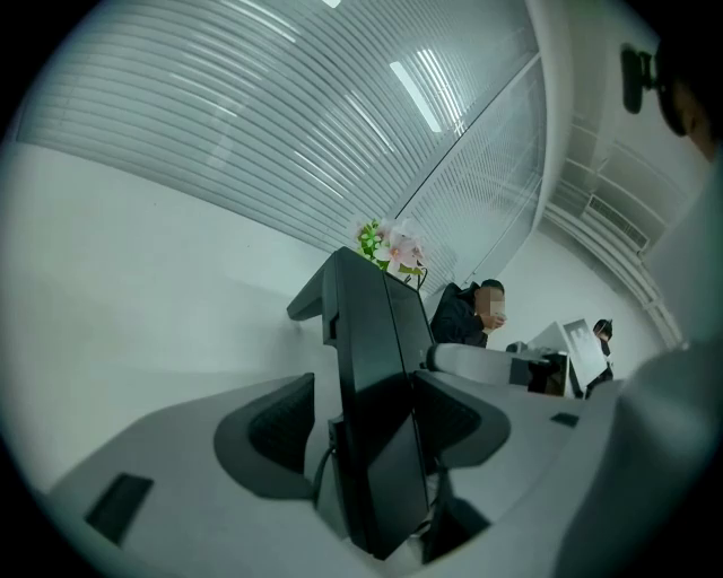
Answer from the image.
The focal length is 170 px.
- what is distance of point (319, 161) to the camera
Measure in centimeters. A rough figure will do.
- 33 cm
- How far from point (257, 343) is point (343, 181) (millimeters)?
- 408 mm
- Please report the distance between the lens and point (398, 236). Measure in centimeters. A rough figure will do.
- 25 cm
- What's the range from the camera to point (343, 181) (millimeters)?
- 390 mm
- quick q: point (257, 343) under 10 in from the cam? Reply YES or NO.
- YES
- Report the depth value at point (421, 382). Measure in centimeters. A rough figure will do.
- 8 cm
